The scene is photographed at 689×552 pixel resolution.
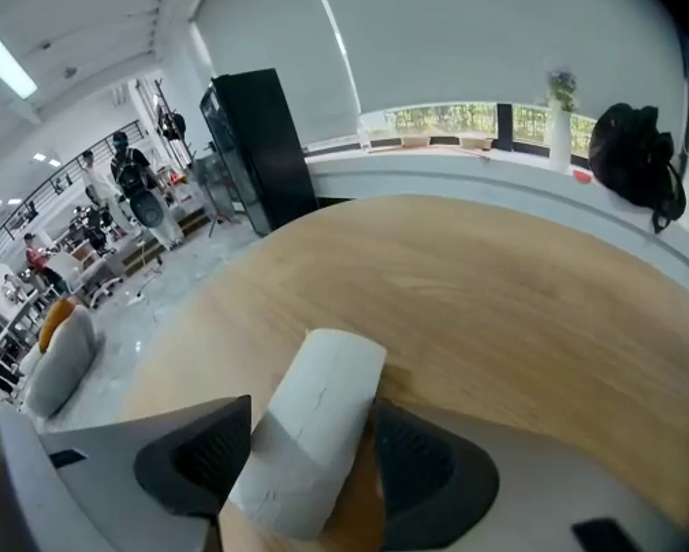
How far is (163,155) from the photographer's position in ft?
15.18

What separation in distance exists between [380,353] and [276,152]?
4.344 ft

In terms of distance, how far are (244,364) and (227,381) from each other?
0.73 inches

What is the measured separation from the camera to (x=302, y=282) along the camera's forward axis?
0.676 feet

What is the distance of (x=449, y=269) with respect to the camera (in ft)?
0.60

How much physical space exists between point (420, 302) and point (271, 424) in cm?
13.1

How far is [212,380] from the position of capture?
5.02 inches

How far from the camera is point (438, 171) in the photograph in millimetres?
950

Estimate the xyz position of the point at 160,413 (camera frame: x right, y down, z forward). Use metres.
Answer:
(-0.149, 0.111, 0.106)

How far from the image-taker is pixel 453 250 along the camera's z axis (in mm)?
203

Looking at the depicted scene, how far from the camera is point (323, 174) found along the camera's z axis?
4.741 ft

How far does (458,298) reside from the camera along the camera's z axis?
0.506 ft

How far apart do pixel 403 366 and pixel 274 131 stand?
135.5cm

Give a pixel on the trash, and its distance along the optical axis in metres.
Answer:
[311,428], 0.076 metres

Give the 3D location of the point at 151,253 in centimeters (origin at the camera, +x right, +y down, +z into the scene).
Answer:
(-253.7, -38.0, 204.9)

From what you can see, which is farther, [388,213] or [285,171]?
[285,171]

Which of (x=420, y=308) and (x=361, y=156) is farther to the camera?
(x=361, y=156)

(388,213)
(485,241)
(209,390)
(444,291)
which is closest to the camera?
(209,390)
